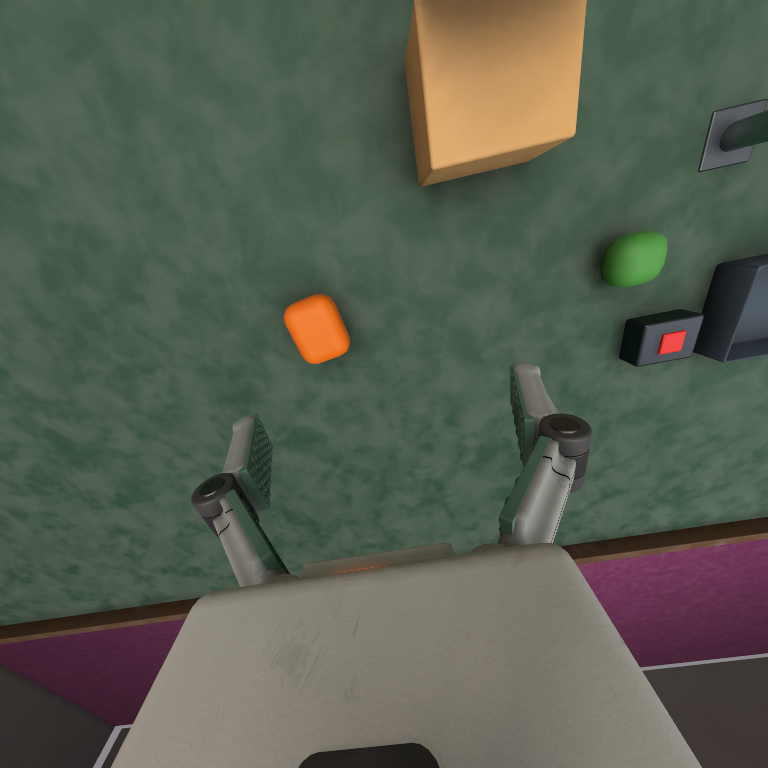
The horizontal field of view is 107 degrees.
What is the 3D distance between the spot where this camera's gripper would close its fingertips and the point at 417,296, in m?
0.243

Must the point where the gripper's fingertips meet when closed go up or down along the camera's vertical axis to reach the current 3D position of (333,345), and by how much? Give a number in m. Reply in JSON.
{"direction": "up", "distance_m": 0.060}

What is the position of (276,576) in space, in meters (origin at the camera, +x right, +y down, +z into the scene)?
(-0.027, 0.049, 0.072)

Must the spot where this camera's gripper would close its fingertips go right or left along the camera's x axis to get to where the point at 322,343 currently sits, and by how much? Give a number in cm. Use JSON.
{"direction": "left", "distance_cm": 7.5}

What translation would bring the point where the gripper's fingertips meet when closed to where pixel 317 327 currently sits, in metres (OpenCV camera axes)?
(-0.079, -0.080, 0.172)

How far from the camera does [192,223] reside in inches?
12.56

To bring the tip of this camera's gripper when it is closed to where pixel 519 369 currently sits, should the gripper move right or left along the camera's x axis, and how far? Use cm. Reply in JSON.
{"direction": "right", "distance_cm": 6.7}

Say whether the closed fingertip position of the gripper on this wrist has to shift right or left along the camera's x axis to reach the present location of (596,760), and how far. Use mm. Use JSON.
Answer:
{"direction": "right", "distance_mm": 24}

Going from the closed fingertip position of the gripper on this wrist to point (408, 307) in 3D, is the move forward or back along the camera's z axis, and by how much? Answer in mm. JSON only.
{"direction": "forward", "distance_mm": 209}

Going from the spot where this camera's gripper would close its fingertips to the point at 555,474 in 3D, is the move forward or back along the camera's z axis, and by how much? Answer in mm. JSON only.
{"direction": "back", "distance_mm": 69}

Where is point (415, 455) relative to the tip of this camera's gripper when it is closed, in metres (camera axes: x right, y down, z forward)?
(0.054, 0.109, 0.321)

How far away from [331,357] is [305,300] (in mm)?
74

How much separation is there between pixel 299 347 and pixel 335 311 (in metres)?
0.063

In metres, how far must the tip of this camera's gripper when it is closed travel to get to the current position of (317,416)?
0.302

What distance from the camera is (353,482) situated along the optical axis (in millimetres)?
503

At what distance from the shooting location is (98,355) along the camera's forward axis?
1.267 feet

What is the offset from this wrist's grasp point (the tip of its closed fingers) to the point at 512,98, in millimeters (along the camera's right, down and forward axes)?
(100, -236, 60)

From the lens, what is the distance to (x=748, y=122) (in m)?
0.272

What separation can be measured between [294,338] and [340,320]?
0.060m

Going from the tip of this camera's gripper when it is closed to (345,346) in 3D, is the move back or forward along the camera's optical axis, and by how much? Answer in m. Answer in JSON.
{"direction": "forward", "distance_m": 0.192}
